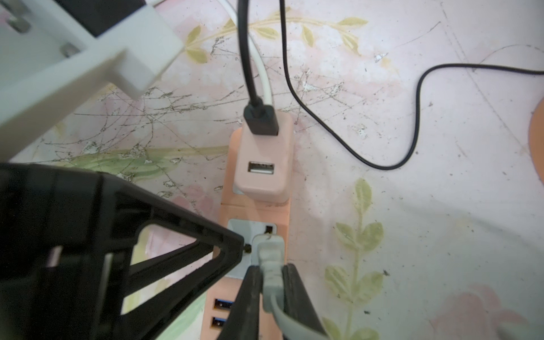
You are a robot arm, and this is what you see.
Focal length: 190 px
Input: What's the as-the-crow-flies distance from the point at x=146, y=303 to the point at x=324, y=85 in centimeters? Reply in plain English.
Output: The point at x=146, y=303 and the point at x=324, y=85 are 19.2 cm apart.
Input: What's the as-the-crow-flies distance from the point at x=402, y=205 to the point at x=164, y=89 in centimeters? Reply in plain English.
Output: The point at x=402, y=205 and the point at x=164, y=89 are 24.3 cm apart.
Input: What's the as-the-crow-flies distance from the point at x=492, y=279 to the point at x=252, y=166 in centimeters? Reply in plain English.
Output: The point at x=492, y=279 and the point at x=252, y=166 are 18.3 cm apart.
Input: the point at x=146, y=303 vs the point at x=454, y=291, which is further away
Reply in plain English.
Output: Seen from the camera, of the point at x=146, y=303 and the point at x=454, y=291 the further one is the point at x=454, y=291.
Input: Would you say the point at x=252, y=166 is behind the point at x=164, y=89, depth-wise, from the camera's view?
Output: No
